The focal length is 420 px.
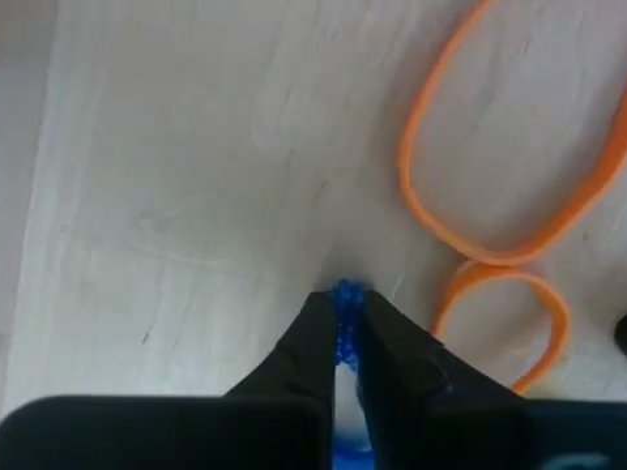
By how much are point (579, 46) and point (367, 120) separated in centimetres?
4.2

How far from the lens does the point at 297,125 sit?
0.09m

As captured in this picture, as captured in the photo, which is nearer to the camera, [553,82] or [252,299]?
[553,82]

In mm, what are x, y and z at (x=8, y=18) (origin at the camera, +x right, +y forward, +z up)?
(-65, 89, 46)

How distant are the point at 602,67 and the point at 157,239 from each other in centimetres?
10.3

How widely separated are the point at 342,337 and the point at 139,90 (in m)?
0.07

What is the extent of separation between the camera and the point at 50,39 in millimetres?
90

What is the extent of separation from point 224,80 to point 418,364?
6.8 centimetres

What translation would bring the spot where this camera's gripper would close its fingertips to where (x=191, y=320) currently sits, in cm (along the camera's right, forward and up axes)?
(-4.1, 0.3, -0.3)

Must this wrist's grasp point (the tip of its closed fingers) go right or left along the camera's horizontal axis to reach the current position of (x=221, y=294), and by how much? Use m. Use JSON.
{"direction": "left", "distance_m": 0.032}

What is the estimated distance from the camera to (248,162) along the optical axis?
0.10 meters

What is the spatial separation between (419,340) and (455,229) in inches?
1.21

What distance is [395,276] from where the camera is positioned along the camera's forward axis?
103 mm

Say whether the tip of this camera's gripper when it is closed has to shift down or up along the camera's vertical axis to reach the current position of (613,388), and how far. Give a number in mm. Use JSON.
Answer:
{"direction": "down", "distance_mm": 20}

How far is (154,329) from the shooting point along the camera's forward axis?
4.52 inches

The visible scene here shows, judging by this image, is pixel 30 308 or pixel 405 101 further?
pixel 30 308

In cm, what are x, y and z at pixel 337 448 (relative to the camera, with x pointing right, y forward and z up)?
(0.7, 12.2, -6.2)

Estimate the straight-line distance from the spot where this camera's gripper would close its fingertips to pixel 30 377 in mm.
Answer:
98

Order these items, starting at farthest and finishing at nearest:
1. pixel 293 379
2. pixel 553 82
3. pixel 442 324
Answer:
1. pixel 442 324
2. pixel 553 82
3. pixel 293 379

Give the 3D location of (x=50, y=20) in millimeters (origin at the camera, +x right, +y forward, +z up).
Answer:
(-56, 88, 46)

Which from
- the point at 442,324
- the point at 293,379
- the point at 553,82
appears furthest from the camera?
the point at 442,324

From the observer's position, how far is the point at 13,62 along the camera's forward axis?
92 millimetres

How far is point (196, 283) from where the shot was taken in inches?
4.27

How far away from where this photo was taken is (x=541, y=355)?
0.11m

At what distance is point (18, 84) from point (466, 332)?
0.12 m

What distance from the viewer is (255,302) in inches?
4.29

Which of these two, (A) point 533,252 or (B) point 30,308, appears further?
(B) point 30,308
